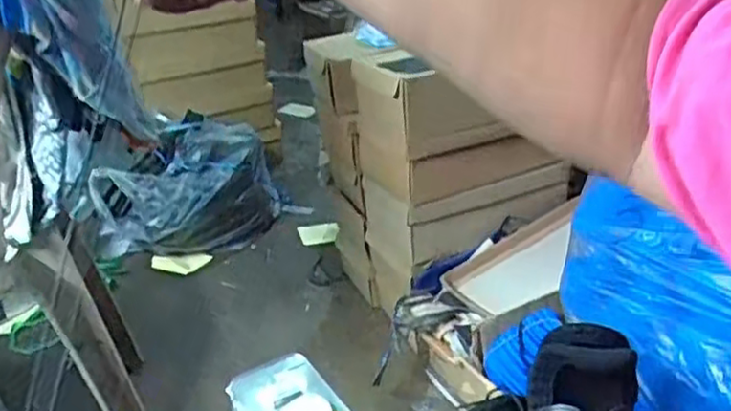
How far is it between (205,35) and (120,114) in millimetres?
911

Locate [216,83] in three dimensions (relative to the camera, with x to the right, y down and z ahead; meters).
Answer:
(-0.394, -0.323, 1.821)

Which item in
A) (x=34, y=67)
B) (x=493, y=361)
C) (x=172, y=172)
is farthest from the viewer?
(x=172, y=172)

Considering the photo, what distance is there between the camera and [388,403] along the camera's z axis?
1.13 meters

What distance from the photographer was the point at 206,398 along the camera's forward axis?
1.15m

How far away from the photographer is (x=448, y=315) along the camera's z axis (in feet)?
3.50

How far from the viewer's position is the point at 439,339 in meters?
1.07

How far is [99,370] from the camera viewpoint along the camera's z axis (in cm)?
96.3

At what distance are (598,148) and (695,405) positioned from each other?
0.47 metres

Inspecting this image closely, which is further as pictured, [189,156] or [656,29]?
[189,156]

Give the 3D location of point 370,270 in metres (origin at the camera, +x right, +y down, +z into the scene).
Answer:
(0.010, 0.127, 1.349)

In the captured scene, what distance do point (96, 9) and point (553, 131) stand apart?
597 millimetres

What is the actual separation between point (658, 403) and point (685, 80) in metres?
0.57

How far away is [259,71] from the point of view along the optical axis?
1.78 meters

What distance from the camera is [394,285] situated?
4.141ft

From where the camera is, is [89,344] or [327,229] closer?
[89,344]

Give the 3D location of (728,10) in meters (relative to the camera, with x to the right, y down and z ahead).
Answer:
(0.146, -0.079, 0.277)

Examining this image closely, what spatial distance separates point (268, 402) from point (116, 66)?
44.1 centimetres

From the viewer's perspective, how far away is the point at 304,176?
6.325ft

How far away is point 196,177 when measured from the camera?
1.57m

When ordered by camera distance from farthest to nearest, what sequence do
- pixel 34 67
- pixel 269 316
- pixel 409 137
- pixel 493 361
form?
pixel 269 316 > pixel 409 137 > pixel 493 361 > pixel 34 67

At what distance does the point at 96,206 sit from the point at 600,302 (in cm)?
112.0

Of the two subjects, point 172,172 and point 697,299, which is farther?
point 172,172
